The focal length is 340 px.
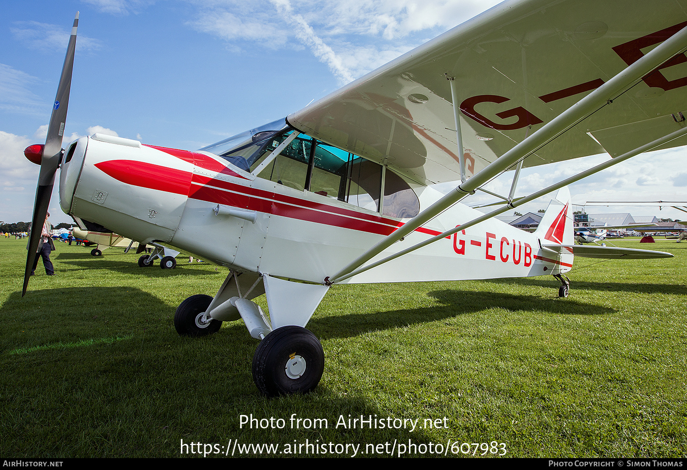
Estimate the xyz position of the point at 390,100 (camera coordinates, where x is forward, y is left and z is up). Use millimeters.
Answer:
(2938, -408, 1170)

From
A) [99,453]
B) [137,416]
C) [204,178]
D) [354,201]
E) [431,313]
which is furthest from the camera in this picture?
[431,313]

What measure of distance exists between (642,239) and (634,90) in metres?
43.4

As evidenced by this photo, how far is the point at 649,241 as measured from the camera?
112ft

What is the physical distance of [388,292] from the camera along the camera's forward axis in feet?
25.1

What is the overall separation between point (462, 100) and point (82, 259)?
16848mm

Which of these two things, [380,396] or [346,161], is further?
[346,161]

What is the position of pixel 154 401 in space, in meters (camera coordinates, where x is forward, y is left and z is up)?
(2.41, 1.35, -1.19)

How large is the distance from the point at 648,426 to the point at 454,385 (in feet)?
3.98

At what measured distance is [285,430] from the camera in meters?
2.12

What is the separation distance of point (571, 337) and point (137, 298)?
22.8ft

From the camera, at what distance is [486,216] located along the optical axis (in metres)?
3.03

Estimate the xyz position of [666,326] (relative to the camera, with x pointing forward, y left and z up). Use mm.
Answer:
(4461, -4270, -1207)

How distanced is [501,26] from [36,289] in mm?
9358

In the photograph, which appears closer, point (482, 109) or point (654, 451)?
point (654, 451)

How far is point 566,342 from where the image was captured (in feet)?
12.6

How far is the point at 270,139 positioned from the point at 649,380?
3.91 m

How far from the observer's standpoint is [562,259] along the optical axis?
6.82 metres

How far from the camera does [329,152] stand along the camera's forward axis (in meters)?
3.58

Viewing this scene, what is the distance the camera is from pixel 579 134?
3.46m

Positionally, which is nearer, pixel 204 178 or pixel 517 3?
pixel 517 3

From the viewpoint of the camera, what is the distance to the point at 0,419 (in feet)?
7.04

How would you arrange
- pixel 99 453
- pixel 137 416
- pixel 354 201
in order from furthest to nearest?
pixel 354 201 > pixel 137 416 > pixel 99 453
